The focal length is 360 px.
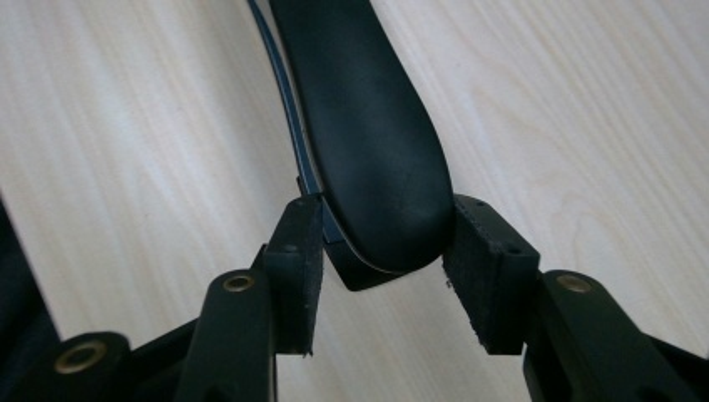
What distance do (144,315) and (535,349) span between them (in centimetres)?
17.5

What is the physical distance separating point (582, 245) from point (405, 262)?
14.2 centimetres

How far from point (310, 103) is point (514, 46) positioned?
6.00 inches

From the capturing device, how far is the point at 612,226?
0.191 m

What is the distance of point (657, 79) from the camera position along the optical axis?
0.669ft

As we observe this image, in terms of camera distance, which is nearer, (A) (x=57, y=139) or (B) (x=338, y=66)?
(B) (x=338, y=66)

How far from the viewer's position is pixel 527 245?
7.4 cm

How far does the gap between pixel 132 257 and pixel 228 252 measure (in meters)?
0.047

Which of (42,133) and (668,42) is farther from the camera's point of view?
(668,42)

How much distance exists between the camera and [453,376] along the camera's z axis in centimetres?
17.6

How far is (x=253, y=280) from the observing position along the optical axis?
0.071 meters

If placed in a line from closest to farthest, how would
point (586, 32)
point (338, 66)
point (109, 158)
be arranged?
point (338, 66), point (109, 158), point (586, 32)

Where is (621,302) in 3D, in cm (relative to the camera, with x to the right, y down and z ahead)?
(13.7, 5.2, 18.5)

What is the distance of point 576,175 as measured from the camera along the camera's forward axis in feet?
0.637

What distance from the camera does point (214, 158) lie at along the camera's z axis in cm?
18.8

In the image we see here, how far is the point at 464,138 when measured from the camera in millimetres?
194

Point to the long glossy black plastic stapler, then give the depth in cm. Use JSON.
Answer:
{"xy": [368, 126], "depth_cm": 10.0}

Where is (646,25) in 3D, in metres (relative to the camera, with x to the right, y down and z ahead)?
(0.169, -0.101, 0.209)
